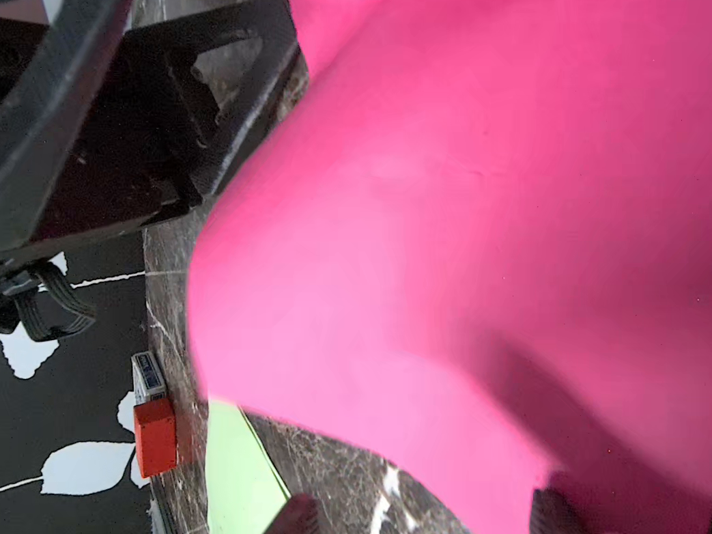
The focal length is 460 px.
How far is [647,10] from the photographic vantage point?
5.9 cm

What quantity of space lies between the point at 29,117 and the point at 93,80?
0.56 inches

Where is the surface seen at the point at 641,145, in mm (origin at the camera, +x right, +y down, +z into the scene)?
(44, -17, 64)

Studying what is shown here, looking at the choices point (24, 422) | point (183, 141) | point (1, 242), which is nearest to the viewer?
point (1, 242)

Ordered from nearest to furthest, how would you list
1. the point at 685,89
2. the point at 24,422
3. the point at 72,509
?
the point at 685,89 → the point at 24,422 → the point at 72,509

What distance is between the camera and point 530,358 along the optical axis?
0.090 metres

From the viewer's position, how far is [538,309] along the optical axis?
86 millimetres

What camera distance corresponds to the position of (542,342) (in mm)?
87

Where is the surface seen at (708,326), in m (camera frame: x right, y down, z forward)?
(0.052, 0.008, 0.062)

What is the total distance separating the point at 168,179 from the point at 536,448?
0.485 ft

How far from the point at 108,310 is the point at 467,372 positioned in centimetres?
54.1

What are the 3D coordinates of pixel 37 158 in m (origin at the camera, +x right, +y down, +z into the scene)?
(-0.065, -0.022, 0.105)

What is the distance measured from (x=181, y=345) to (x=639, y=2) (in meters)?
0.389

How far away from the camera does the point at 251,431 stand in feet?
0.852

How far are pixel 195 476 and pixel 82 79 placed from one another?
368mm

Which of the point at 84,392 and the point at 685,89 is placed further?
the point at 84,392

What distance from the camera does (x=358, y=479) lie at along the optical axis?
16.4 cm

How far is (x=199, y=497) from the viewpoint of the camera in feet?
1.304

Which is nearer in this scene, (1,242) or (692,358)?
(692,358)

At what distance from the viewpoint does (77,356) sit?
0.559 meters

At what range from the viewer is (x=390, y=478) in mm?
147

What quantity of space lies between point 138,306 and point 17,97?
508 millimetres

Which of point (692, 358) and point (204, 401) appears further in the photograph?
point (204, 401)
